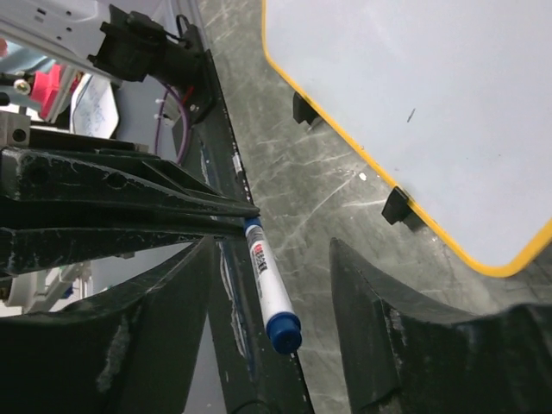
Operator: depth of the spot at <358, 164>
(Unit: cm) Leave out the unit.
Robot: 30.8
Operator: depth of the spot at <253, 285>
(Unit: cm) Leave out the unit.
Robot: 37.1
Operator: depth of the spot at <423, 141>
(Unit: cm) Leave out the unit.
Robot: 21.3
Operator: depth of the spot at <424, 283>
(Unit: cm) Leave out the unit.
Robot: 25.0
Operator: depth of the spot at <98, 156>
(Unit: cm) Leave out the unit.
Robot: 18.1
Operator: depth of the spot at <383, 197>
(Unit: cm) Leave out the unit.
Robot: 28.5
